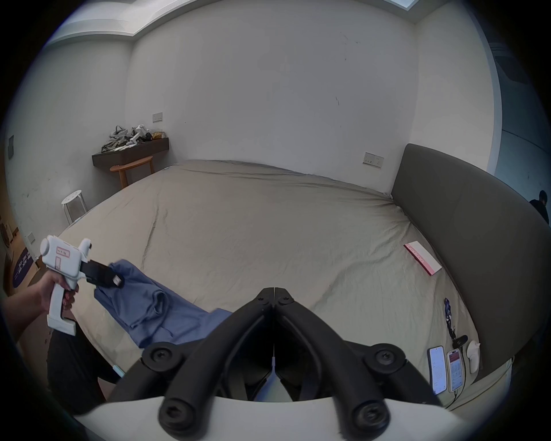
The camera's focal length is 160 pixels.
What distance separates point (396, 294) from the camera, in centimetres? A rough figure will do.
The camera is 40 centimetres from point (396, 294).

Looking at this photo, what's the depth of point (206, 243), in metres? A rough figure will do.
I'd say 0.52 metres.

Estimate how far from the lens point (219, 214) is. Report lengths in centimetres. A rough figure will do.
That's 68 centimetres.

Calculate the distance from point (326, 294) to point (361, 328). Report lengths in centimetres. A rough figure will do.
It comes to 14 centimetres.

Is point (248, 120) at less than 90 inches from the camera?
yes

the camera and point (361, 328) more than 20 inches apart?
no

